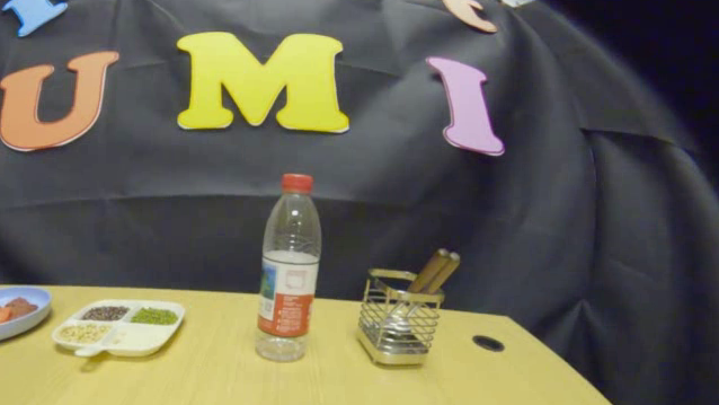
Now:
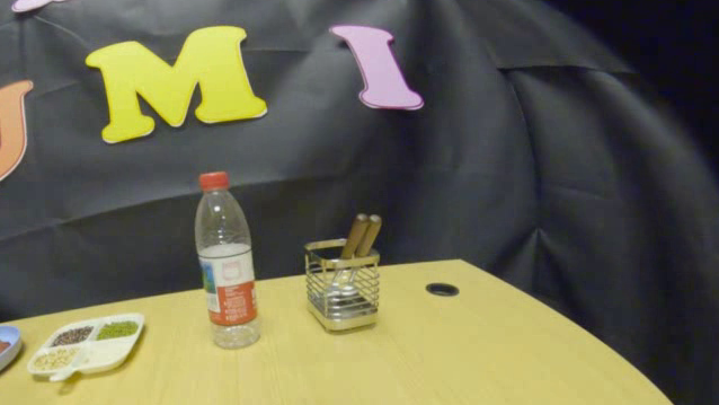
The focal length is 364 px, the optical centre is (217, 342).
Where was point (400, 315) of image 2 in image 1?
[446, 360]
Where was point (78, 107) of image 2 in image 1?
[159, 87]
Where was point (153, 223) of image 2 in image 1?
[209, 218]
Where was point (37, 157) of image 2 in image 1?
[107, 128]
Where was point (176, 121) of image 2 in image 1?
[255, 120]
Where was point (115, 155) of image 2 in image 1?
[187, 141]
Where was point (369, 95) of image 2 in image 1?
[452, 132]
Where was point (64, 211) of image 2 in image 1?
[125, 188]
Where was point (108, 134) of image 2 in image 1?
[184, 120]
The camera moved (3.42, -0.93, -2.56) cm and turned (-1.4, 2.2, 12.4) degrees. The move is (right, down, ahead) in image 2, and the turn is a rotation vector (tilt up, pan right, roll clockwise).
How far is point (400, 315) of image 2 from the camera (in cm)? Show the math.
In image 1: (446, 360)
Lens distortion: too large to triangulate
Depth ≈ 46.1 cm
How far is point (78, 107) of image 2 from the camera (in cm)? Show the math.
In image 1: (159, 87)
Lens distortion: too large to triangulate
Depth ≈ 57.2 cm
